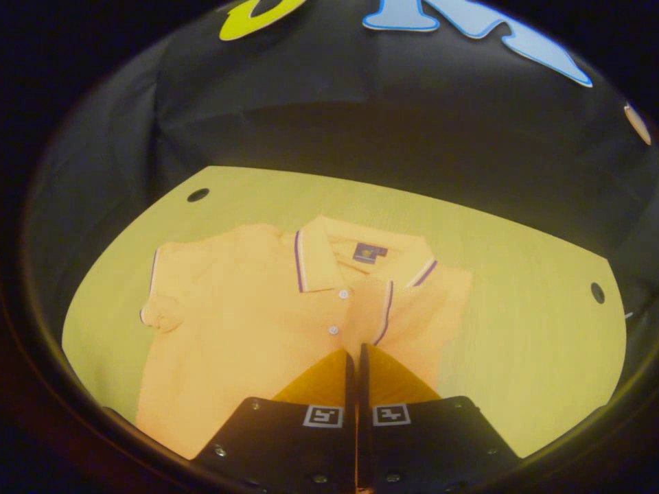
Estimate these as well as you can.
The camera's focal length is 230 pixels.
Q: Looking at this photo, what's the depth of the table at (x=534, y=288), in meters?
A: That's 0.191 m.
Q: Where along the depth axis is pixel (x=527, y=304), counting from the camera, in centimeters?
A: 17.7 cm or so.
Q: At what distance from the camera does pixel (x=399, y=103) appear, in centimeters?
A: The camera is 24.1 cm from pixel (x=399, y=103).
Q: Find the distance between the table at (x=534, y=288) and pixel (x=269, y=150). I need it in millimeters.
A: Just about 541 mm.
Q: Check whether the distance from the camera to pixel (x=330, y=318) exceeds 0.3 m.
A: Nope.
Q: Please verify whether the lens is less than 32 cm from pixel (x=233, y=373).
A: Yep.
